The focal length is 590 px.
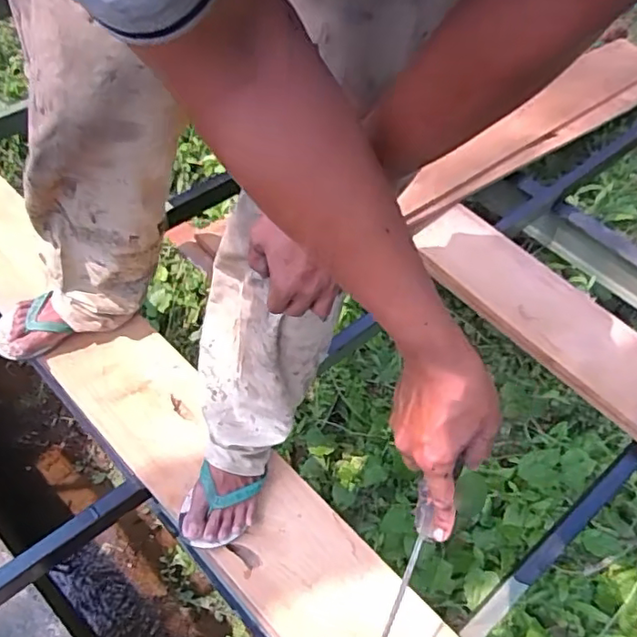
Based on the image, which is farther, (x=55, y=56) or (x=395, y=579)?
(x=395, y=579)

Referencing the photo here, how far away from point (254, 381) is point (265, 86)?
1.584 ft

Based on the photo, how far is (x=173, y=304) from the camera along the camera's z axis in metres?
1.749

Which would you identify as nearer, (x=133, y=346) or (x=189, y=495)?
(x=189, y=495)

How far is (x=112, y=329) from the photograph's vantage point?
3.356ft

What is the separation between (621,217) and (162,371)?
152.6 centimetres

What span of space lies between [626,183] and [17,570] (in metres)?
1.968

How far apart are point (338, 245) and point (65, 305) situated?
27.63 inches

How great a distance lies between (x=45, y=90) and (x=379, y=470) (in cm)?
119.9

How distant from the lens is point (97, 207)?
0.759 meters

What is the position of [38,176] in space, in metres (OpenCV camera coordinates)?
(-0.327, -0.161, 0.673)

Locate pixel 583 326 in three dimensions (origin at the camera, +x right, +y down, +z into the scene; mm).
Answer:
(491, 27, 1211)

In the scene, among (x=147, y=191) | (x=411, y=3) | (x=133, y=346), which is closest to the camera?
(x=411, y=3)

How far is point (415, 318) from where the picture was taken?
440 millimetres

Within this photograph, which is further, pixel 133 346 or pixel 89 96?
pixel 133 346

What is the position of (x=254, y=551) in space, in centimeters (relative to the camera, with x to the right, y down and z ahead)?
(-9.6, 34.7, 82.5)

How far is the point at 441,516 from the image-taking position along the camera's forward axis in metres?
0.514

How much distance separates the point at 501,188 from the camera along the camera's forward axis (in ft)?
5.264

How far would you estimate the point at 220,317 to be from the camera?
0.818 meters

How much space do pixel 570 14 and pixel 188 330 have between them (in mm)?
1506

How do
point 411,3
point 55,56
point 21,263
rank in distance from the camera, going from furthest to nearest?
point 21,263 > point 55,56 > point 411,3

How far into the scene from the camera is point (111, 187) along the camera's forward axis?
710mm

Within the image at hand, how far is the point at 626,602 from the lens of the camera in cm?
133.8
